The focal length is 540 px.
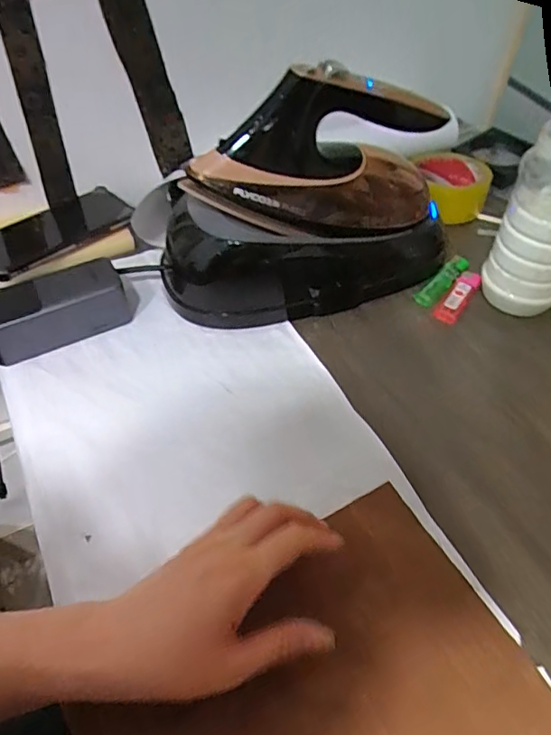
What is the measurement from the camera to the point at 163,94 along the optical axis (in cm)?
60.3

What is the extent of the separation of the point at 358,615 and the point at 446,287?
33.9 cm

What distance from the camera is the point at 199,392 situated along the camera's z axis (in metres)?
0.472

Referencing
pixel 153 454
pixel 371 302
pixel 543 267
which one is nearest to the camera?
pixel 153 454

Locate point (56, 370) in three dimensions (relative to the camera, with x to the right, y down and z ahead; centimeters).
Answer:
(-20.4, 0.3, 50.2)

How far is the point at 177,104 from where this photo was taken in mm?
608

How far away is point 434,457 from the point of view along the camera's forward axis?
17.43 inches

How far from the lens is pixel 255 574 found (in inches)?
11.89

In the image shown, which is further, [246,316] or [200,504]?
[246,316]

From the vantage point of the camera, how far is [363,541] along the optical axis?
0.382m

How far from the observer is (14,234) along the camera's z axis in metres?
0.591

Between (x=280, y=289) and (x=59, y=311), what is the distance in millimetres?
203

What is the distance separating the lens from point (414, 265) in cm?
54.7

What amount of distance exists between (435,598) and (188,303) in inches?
13.21

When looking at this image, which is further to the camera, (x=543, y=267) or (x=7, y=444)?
(x=7, y=444)

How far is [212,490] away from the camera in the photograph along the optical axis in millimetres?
411

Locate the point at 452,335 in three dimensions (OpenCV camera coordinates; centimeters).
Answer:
(17.1, -3.1, 52.3)

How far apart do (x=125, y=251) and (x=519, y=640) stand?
0.511m

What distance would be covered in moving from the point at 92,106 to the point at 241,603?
1.642 ft

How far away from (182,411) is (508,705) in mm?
306

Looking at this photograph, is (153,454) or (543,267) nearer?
(153,454)

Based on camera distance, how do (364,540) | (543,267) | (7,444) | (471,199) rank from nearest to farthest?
(364,540), (543,267), (471,199), (7,444)

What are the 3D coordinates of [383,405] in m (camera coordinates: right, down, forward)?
(0.095, 0.034, 0.475)
